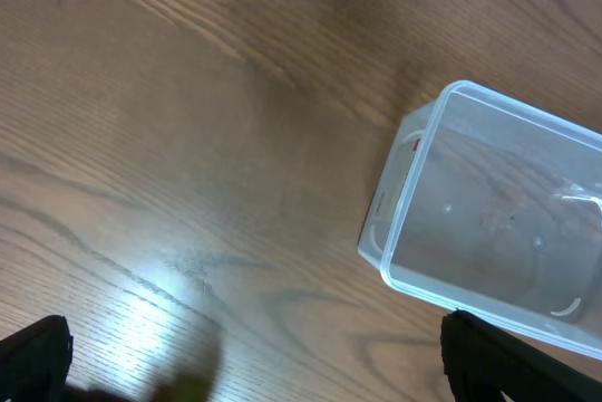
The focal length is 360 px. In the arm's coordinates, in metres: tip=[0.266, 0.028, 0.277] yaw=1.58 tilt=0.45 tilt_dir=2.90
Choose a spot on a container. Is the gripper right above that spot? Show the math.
Container: at (492, 238)
Spot straight below the gripper: (233, 229)
Gap right in the picture ≈ 0.295 m
Gap up in the picture ≈ -0.011 m
Picture right, in the arm's axes = (cos(yaw), sin(yaw)) = (cos(1.58), sin(1.58)) = (-0.009, 1.000)
Picture up, in the arm's axes = (-sin(yaw), cos(yaw)) = (-1.000, -0.009)
Move = gap right × picture right + gap up × picture up = 0.295 × (-0.009, 1.000) + (-0.011) × (-1.000, -0.009) = (0.008, 0.295) m
New position = tip + move = (0.266, 0.028) + (0.008, 0.295) = (0.274, 0.323) m
Distance to move = √(0.008² + 0.295²) = 0.295 m
Lined up (within 0.02 m)? 0.295 ≥ 0.02, so no
